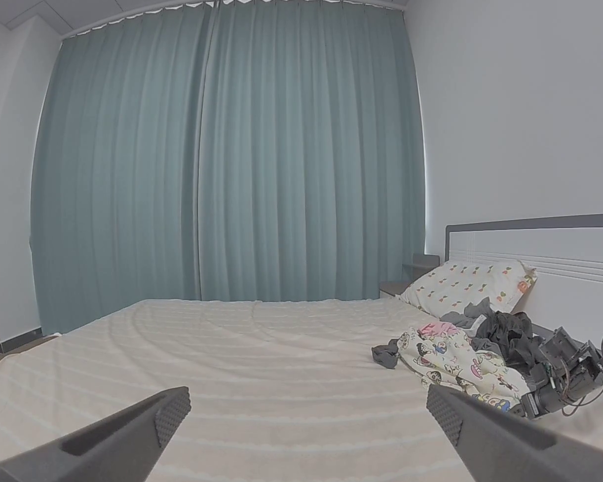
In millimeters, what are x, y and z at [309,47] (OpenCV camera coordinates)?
(55, -1559, 1795)

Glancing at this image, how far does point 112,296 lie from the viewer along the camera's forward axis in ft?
5.504

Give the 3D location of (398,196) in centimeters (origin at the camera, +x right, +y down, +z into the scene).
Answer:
(73.4, -34.5, 186.8)

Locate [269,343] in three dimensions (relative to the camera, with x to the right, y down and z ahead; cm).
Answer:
(-11.2, 34.8, 82.8)

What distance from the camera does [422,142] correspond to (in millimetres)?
1825

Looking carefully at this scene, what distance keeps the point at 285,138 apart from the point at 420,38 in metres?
1.420

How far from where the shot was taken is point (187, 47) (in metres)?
1.717

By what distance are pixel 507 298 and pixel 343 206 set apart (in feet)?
3.973

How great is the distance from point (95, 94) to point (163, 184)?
1146mm

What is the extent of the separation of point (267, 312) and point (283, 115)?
1385 millimetres

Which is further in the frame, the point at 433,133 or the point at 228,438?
the point at 433,133

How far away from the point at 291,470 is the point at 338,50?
8.054ft

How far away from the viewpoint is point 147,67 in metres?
1.696

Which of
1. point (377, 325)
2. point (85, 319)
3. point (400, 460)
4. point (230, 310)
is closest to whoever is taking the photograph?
point (400, 460)

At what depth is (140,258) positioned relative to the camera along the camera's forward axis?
169.6 centimetres

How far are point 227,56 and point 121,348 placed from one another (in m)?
2.074

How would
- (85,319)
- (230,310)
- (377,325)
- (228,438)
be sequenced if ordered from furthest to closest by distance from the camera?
(85,319), (230,310), (377,325), (228,438)

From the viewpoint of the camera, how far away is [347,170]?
1811 millimetres

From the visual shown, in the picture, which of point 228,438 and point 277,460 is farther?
point 228,438

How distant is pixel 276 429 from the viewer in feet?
1.341

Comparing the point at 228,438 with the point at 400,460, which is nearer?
the point at 400,460

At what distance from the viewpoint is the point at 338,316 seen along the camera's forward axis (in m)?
1.168

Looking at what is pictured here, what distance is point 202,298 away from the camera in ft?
5.637
